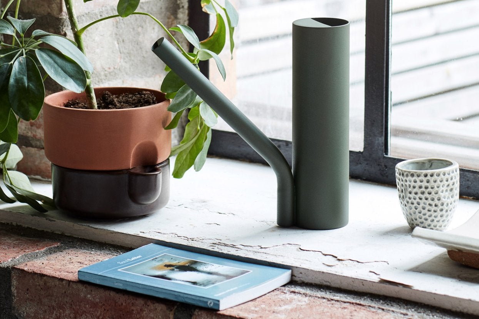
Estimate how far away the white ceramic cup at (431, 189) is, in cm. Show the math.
Opposite edges: (429, 157), (429, 228)
Real size ≈ 8.2 cm
Apparent size = 228 - 157 = 71 px
Focal length ≈ 2170 px
Distance = focal length · real size / apparent size = 2170 · 8.2 / 71 = 250.6 cm
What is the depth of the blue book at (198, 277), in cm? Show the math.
Opposite edges: (79, 270), (290, 277)
Real size ≈ 23.5 cm
Apparent size = √((290 - 79)² + (277 - 270)²) = 211 px
Distance = focal length · real size / apparent size = 2170 · 23.5 / 211 = 241.7 cm
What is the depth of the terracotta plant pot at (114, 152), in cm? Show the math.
Opposite edges: (107, 87), (107, 218)
Real size ≈ 15.5 cm
Apparent size = 218 - 87 = 131 px
Distance = focal length · real size / apparent size = 2170 · 15.5 / 131 = 256.8 cm
